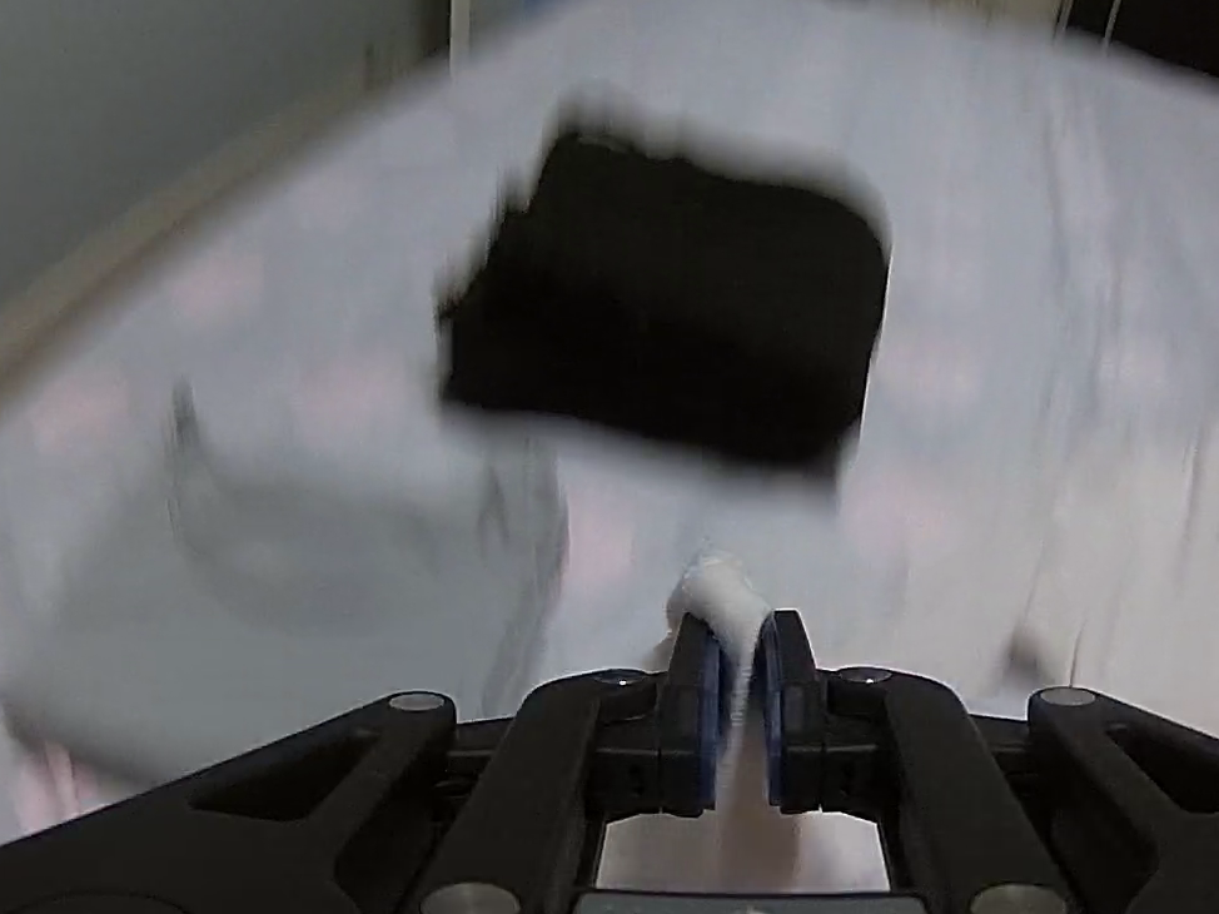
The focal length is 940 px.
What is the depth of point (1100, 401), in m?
0.625
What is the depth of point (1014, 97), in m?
1.173
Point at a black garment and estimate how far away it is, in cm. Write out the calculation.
Pixel: (662, 297)
Opposite edges: (487, 254), (875, 341)
Span in the image = sqrt((875 - 487)**2 + (341 - 254)**2) = 398 px
Physical span ~ 21.1 cm
Distance = focal length * physical span / span in the image = 940 * 21.1 / 398 = 49.8 cm
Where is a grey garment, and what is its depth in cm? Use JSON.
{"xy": [238, 607], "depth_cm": 35.6}
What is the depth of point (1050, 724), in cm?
8.8
